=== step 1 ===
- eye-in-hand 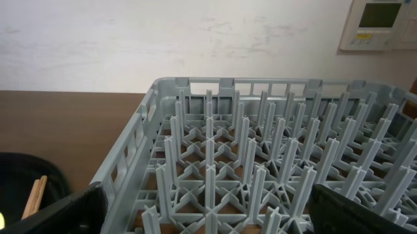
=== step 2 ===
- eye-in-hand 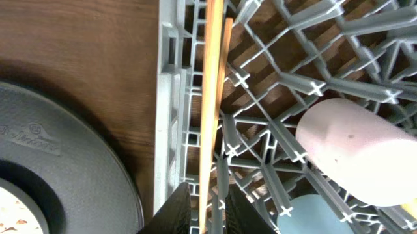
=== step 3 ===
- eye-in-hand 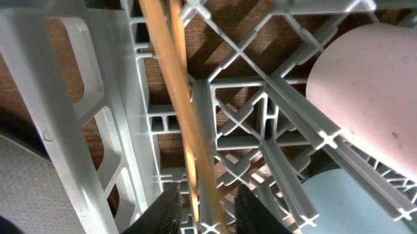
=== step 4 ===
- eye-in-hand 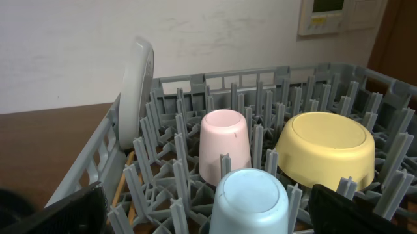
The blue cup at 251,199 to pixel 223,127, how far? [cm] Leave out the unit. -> 10.6
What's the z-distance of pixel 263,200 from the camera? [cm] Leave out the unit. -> 16.2
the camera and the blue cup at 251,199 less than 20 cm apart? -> yes
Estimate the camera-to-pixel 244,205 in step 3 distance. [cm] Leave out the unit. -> 7.2
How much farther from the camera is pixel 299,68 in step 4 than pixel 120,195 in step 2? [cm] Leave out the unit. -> 20.2
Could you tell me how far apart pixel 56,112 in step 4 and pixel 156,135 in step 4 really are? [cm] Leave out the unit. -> 37.1
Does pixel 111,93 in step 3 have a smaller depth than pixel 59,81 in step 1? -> yes
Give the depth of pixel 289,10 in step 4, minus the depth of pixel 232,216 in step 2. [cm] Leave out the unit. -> 49.1
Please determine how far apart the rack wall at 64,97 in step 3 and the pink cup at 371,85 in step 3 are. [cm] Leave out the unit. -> 13.5
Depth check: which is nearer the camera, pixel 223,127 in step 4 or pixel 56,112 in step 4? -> pixel 223,127 in step 4
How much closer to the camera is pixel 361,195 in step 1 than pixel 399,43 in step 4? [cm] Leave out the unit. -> 29.9
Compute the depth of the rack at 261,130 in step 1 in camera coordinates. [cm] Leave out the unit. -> 44.1
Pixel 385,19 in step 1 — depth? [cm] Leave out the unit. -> 53.2
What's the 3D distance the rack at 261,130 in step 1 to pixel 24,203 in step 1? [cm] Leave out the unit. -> 40.3
